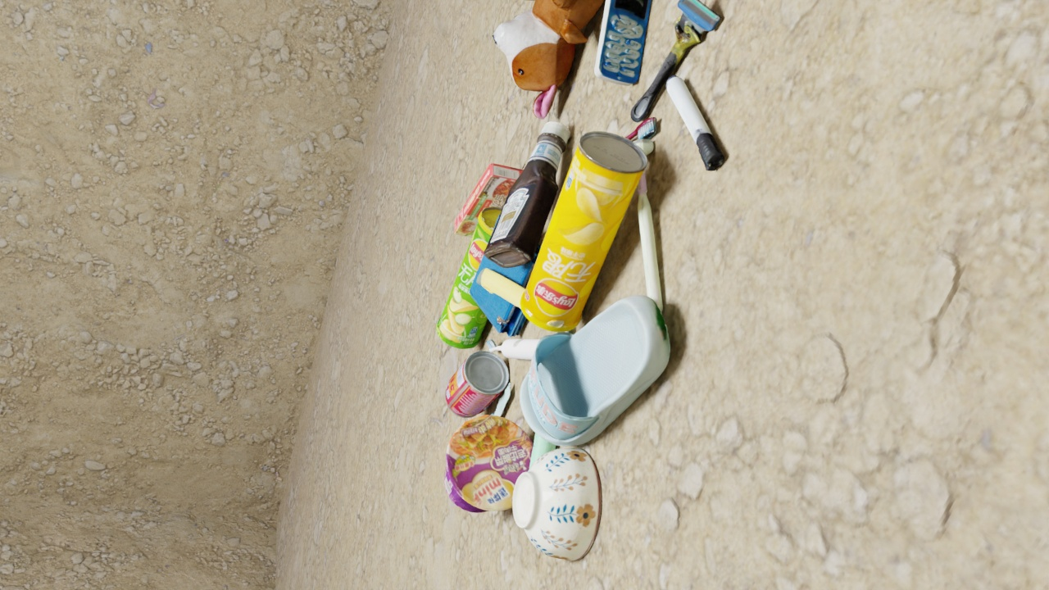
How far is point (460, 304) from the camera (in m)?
1.06
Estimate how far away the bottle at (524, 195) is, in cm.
93.0
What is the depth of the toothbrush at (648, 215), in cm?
72.7
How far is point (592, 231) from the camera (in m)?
0.74
